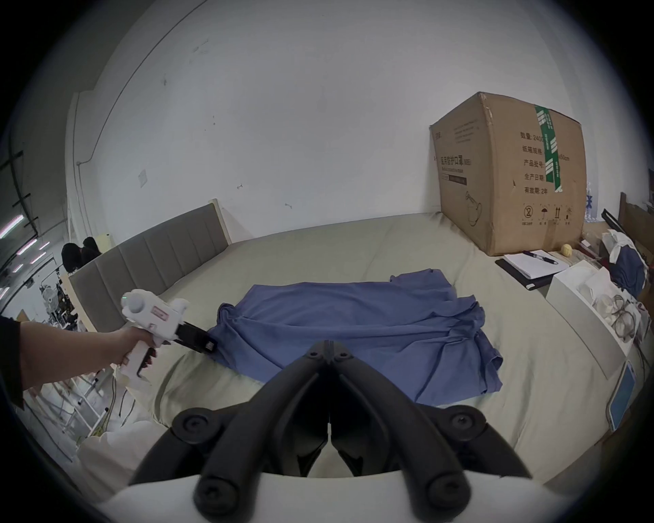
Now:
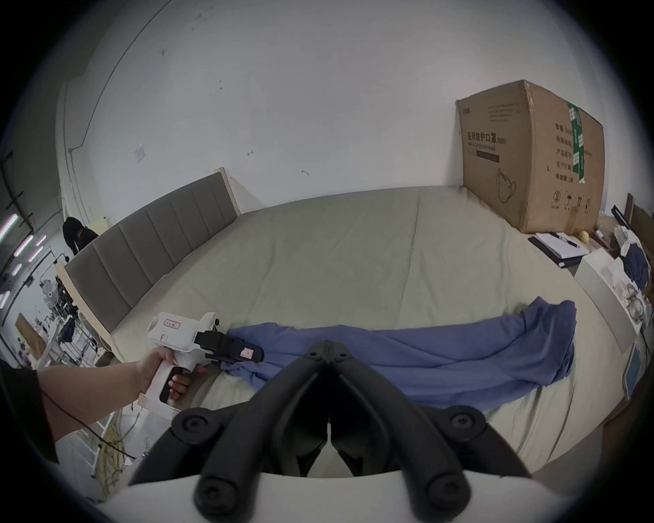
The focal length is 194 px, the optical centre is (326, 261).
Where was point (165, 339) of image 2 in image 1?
moved
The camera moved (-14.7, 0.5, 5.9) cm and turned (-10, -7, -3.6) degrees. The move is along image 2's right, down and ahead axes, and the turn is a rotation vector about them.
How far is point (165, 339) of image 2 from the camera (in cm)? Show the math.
In image 1: it moved, so can't triangulate
Depth by eye ≈ 24.7 cm
